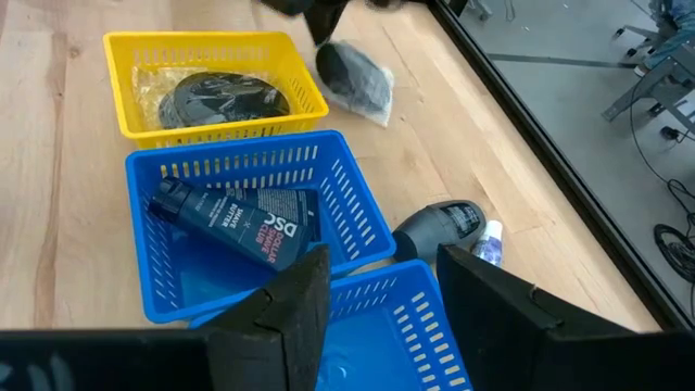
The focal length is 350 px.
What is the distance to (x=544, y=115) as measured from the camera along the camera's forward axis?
215.9 centimetres

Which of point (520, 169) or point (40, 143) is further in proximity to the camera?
point (520, 169)

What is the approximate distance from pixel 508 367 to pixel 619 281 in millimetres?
391

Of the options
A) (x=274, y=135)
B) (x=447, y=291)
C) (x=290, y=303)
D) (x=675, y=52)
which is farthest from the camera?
(x=675, y=52)

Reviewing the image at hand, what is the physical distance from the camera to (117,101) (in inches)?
9.40

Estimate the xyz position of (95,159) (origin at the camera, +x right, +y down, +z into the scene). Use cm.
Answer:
(-19.8, -3.1, 27.3)

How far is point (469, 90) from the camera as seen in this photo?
48.3cm

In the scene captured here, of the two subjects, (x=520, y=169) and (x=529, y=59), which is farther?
(x=529, y=59)

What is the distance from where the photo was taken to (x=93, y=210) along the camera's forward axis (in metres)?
0.251

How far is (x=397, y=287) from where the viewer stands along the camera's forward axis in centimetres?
24.9

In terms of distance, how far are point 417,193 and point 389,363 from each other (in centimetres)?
16.2

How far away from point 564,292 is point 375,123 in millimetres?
253

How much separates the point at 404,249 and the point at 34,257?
0.823ft

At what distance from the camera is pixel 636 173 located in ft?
6.901

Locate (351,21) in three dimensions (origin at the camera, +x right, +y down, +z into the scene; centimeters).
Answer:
(0.3, -24.9, 49.3)

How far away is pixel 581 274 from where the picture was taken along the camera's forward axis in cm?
35.4

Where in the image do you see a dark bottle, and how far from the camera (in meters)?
[440, 226], 0.281 meters

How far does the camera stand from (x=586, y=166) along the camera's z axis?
198.9cm
